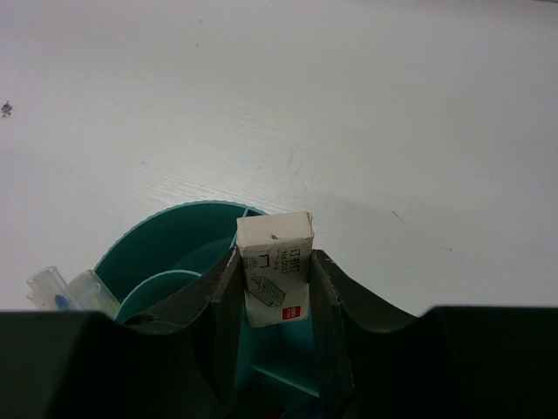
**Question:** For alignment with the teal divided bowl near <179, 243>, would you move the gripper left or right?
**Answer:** left

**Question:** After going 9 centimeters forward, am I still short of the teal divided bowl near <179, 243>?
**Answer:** No.

